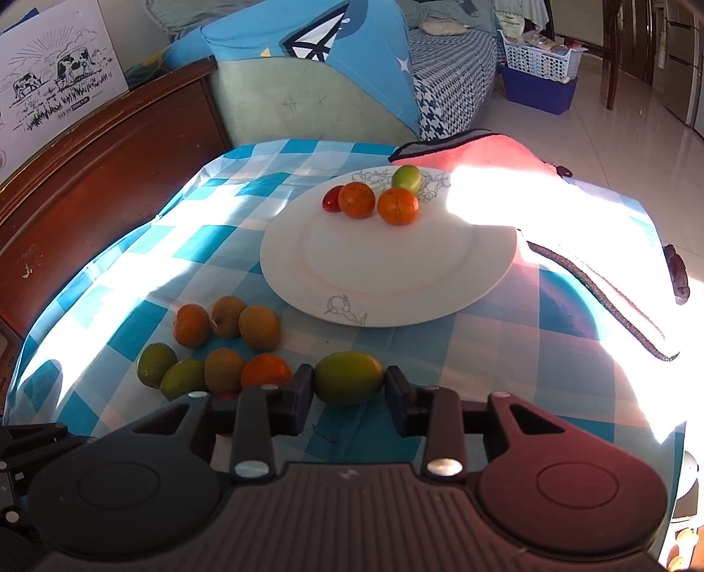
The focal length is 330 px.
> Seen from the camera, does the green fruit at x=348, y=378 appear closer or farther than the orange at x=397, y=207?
closer
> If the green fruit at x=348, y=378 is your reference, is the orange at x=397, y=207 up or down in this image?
up
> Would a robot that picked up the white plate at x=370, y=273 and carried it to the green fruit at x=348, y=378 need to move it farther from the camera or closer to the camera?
closer
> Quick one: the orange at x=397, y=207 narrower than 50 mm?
yes
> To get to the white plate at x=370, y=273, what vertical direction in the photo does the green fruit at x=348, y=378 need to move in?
up
